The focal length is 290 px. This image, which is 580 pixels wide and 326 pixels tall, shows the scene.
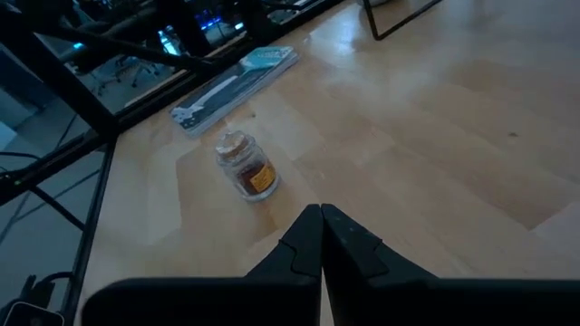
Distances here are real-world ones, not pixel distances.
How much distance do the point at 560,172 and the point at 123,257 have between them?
37.3 centimetres

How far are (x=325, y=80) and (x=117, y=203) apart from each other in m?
0.323

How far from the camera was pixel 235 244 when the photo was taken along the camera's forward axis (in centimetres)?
25.2

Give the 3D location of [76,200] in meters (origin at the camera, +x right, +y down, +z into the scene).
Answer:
(-0.333, 0.056, 0.448)

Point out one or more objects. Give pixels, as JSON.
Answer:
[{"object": "glass jar", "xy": [246, 169]}]

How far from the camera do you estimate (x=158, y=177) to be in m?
0.393

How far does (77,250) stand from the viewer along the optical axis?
34.5cm

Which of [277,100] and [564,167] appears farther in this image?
[277,100]

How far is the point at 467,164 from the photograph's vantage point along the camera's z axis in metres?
0.215

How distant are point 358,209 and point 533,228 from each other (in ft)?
0.347

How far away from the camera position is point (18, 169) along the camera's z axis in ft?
1.949

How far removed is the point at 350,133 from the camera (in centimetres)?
29.5

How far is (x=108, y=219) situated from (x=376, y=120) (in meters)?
0.344

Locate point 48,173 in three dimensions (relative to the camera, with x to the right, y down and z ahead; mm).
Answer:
(-476, 18, 567)

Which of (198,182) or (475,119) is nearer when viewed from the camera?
(475,119)

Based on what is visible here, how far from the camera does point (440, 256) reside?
0.177 m

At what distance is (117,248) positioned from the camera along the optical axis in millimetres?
316

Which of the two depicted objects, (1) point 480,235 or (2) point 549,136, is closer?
(1) point 480,235
